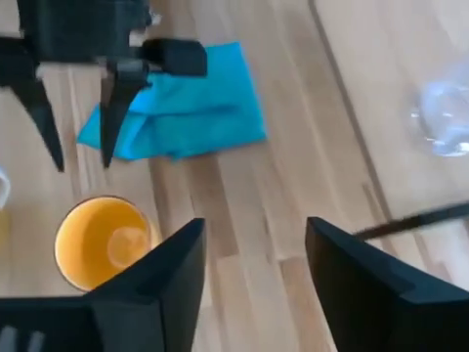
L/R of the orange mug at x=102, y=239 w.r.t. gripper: left
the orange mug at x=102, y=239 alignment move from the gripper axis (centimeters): left: 15.9 and down: 14.0
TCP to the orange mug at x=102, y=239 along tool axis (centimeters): 21.9
